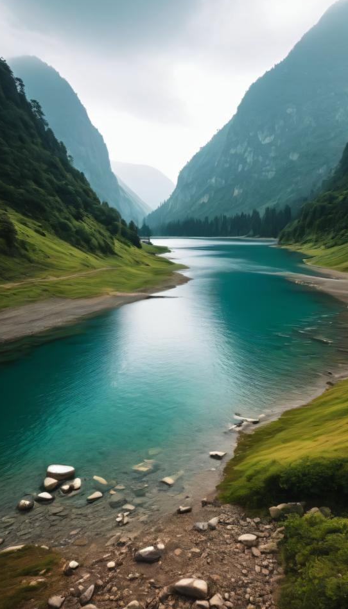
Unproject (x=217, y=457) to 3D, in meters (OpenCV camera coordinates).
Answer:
(2.57, 8.86, 18.78)

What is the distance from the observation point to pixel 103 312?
204 ft

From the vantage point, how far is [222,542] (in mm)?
11342

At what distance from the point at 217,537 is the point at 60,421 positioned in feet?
53.6

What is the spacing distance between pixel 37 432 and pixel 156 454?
921 cm

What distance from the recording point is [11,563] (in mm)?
11831

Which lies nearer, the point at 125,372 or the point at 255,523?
the point at 255,523

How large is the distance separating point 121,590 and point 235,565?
3.43 m

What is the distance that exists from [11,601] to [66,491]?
6854 mm

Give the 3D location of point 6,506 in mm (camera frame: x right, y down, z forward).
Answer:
(-7843, 9539, 15920)

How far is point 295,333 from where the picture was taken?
43296mm

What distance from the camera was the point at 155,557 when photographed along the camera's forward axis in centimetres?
1087

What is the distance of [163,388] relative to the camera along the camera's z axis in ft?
97.5

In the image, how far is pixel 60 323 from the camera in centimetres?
5337

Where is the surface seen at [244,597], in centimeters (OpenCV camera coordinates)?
(191, 784, 872)

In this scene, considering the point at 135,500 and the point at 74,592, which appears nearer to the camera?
the point at 74,592

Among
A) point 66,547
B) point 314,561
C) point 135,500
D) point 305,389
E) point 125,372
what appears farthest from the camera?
point 125,372

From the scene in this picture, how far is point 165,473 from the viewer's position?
1755 cm

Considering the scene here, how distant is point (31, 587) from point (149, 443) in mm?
10990

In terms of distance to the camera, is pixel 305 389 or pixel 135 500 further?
pixel 305 389

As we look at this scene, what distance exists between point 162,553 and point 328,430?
10.7 m

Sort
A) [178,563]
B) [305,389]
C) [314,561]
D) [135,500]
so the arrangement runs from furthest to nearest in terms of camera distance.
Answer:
[305,389] → [135,500] → [178,563] → [314,561]

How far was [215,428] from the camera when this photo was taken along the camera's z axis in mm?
22316
